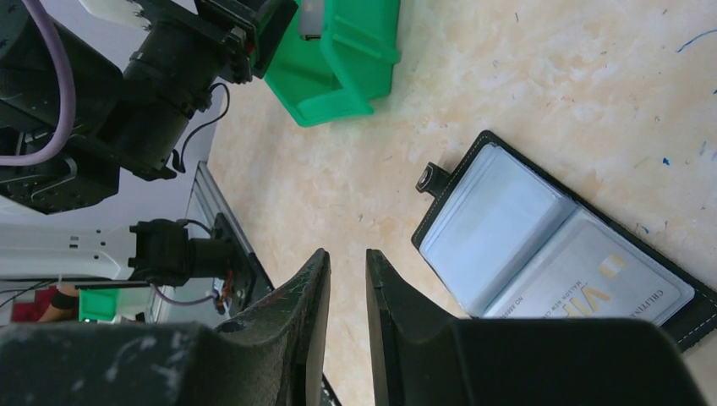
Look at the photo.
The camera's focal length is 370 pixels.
Input: Gripper pointing at the green bin at (x=332, y=63) with under 1.1 centimeters of offset from its axis? Reply YES or NO.
Output: NO
Input: Compute the distance from the fingertips to the pale VIP credit card at (x=588, y=277).
Output: roughly 13.2 centimeters
Input: What distance is the card holder at (x=688, y=326) from the robot's fingertips?
Output: roughly 15.4 centimeters
Input: Along the gripper's pointing direction, how far is the fingertip plane from the green bin at (x=332, y=63)?
Output: roughly 19.4 centimeters
